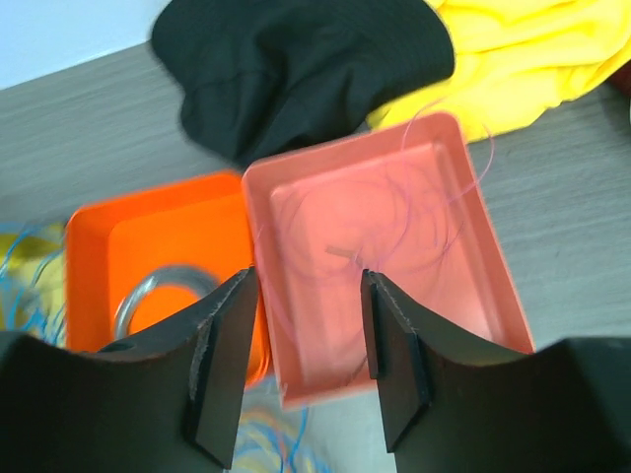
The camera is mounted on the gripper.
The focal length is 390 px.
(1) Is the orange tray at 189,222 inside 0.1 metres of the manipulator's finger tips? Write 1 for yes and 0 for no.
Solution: 0
